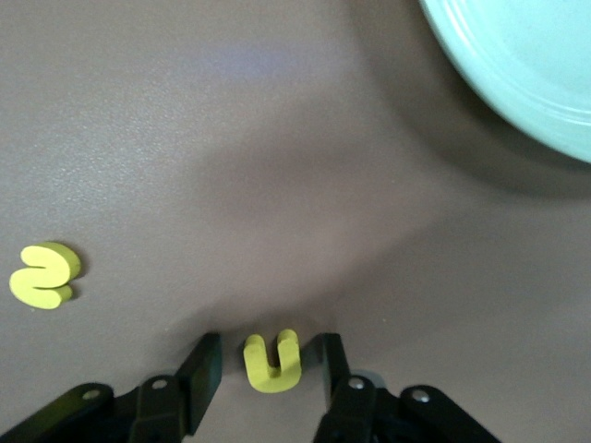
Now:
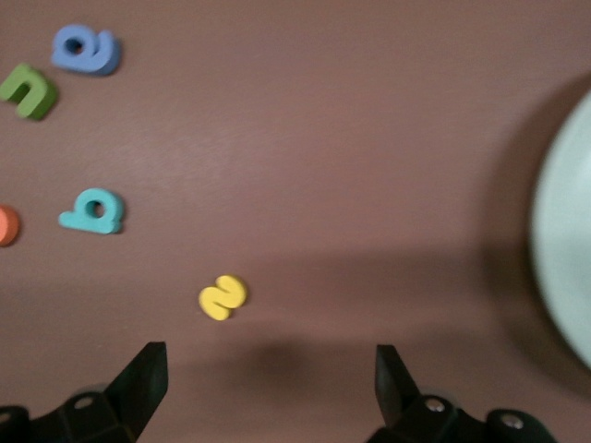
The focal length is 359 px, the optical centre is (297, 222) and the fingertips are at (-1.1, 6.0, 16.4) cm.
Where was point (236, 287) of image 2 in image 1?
[54, 256]
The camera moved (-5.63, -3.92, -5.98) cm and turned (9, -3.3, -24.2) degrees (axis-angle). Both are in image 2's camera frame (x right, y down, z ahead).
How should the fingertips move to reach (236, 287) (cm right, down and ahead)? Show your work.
Match in image 1: (54, 256)
Lens distortion: small
With the camera's turn undone = (54, 256) rotated by (-9, 3.3, 24.2) degrees = (77, 214)
Parallax in x = 77 - 236 = -159 px
Pixels from centre = 77 - 297 = -220 px
Depth = (focal length * move right - pixels from centre * move ahead) / parallax = (359 * (-5.63) - (-220) * (-5.98)) / (-159) = (-2021.17 - 1315.6) / (-159) = -3336.77 / (-159) = 21.0 cm
Right of the camera = (x - centre x) * depth / focal length = (236 - 297) * 21.0 / 359 = -3.6 cm
Down from the camera = (y - centre y) * depth / focal length = (287 - 222) * 21.0 / 359 = 3.8 cm
From the fingertips = (right, down, depth) - fingertips = (-3.6, 3.8, 21.0) - (-1.1, 6.0, 16.4) = (-2.5, -2.2, 4.6) cm
Between the fingers? no
